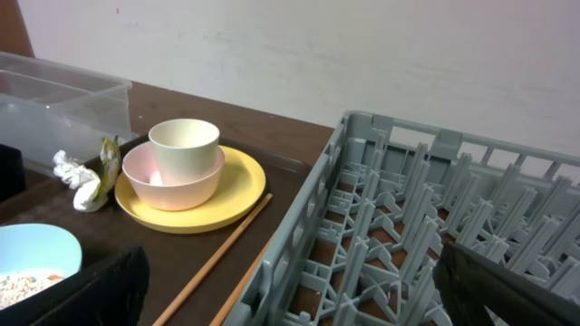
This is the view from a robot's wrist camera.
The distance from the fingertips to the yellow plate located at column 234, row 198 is 29.0 centimetres.
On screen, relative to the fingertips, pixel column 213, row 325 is lower.
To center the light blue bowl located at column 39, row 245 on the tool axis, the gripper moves 21.5 centimetres to the left and 9.9 centimetres down.
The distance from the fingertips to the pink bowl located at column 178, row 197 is 26.4 centimetres.
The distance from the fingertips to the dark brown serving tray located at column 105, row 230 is 29.7 centimetres.
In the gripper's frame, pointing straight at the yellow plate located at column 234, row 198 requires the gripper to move down.
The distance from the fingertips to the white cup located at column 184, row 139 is 29.5 centimetres.
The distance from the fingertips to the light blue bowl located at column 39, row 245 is 26.8 centimetres.
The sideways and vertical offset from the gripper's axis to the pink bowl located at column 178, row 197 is 12.4 centimetres to the left and 10.2 centimetres down.
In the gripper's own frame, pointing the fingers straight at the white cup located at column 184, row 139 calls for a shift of 12.6 centimetres to the left and 5.1 centimetres down.
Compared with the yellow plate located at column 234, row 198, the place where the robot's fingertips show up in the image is lower.
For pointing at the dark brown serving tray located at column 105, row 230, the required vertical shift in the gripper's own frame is down.
